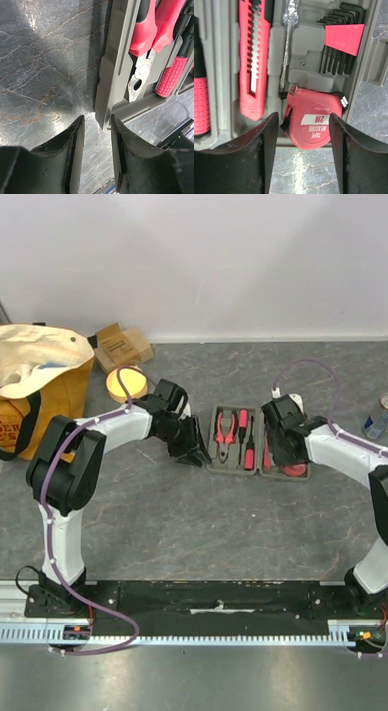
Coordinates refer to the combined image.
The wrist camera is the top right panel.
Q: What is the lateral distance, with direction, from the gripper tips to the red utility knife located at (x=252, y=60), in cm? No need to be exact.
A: Should be 4 cm to the left.
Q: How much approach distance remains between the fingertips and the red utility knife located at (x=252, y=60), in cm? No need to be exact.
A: Approx. 3 cm.
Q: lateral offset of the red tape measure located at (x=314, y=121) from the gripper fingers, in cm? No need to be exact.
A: Should be 1 cm to the right.
